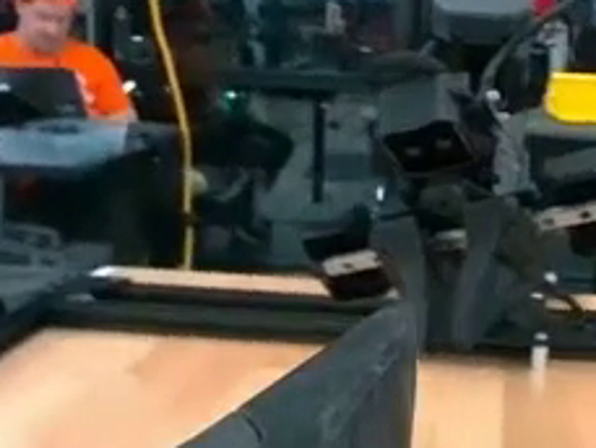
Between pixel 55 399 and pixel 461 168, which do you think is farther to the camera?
pixel 55 399

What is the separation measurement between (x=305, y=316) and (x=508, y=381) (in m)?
0.189

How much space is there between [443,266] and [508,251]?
4.0 centimetres

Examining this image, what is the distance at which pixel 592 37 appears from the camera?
1.134m

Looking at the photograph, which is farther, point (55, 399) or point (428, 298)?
point (55, 399)

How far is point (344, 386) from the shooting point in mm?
82

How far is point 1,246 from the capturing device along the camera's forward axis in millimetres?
3018

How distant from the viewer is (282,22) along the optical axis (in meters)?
3.481

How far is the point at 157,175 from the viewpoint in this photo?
2393 mm

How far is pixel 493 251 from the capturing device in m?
0.446

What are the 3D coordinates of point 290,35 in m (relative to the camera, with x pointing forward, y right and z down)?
(3.482, -0.020, -0.766)

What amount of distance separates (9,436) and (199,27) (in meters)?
3.103

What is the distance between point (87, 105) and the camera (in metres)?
2.431

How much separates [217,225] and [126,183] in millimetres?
1326

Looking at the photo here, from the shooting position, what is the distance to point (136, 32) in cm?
345.3

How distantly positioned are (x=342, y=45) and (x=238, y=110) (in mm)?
499

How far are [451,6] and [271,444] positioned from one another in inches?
16.47

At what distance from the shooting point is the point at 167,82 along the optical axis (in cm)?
329.2

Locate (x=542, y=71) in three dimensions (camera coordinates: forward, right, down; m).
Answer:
(0.495, 0.148, -0.093)

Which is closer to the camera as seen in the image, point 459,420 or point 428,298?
point 428,298

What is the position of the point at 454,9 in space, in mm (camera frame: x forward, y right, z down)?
(455, 86, -119)

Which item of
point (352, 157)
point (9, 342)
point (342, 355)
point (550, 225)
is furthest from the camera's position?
point (352, 157)

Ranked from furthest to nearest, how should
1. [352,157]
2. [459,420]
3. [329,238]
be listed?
[352,157] > [459,420] > [329,238]
